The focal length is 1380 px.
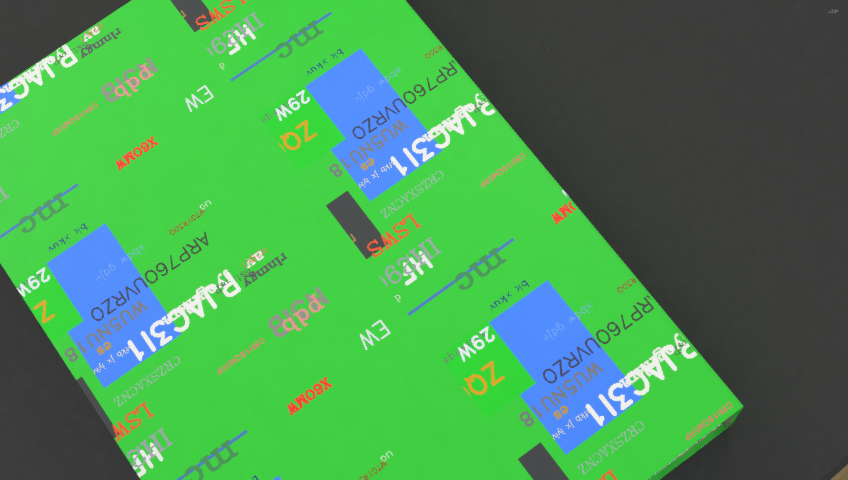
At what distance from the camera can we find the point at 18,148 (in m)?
0.447

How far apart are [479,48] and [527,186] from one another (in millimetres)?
71

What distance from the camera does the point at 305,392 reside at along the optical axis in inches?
16.27

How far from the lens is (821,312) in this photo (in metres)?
0.438

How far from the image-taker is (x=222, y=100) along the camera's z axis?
44.7 cm

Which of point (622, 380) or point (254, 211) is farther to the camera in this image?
point (254, 211)

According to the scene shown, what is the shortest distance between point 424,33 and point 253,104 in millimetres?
60

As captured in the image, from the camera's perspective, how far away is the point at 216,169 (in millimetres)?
439

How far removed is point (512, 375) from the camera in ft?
1.345

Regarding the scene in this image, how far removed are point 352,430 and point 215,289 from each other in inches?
2.45

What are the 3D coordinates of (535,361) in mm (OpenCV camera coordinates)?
(33, 36, 411)

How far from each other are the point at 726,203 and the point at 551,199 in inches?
2.56

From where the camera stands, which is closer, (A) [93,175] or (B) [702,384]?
(B) [702,384]

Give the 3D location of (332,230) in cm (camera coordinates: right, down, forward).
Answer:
(-2.8, -0.3, 43.0)

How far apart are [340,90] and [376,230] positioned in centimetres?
5.0

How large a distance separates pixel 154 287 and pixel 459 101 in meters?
0.112

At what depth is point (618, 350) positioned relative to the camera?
0.410 metres

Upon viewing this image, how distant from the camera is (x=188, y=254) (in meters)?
0.431

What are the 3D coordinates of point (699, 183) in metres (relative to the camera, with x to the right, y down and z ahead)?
(0.091, -0.019, 0.456)

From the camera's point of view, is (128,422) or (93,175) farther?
(93,175)

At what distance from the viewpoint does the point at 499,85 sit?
1.552 feet
